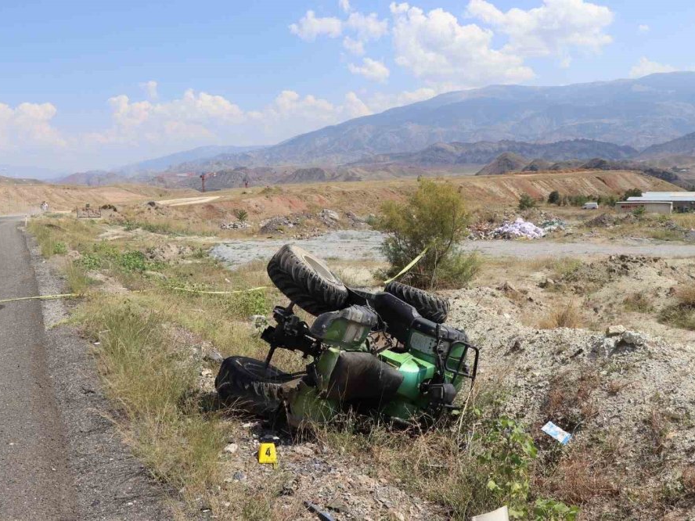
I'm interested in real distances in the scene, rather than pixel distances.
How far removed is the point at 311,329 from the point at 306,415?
0.75 meters

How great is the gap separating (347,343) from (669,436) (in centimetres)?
274

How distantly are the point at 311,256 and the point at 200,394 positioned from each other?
1727 millimetres

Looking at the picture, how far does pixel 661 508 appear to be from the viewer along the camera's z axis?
4.13 metres

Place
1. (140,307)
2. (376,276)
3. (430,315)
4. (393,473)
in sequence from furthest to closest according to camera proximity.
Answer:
(376,276), (140,307), (430,315), (393,473)

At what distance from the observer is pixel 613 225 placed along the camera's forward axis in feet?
112

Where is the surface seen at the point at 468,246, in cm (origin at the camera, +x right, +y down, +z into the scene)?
(594, -67, 2810)

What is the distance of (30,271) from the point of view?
12863 mm

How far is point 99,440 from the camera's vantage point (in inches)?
166

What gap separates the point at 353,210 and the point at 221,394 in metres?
45.2

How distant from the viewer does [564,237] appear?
3061 centimetres

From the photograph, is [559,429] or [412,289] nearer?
[559,429]

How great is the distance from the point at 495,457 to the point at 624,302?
8.99 metres

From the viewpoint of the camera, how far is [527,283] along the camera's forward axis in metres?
15.3

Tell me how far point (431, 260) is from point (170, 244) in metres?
15.9

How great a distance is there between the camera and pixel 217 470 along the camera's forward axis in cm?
374

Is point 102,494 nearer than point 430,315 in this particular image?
Yes

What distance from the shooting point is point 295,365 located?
6.67m

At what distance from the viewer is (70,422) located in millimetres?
4517

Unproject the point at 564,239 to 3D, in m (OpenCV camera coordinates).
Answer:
(11.25, -1.07, 29.69)

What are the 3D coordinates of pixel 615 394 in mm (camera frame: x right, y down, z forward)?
(2534, 1269, 5420)

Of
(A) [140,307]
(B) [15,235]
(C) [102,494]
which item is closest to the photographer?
(C) [102,494]

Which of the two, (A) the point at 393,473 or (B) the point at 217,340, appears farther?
(B) the point at 217,340
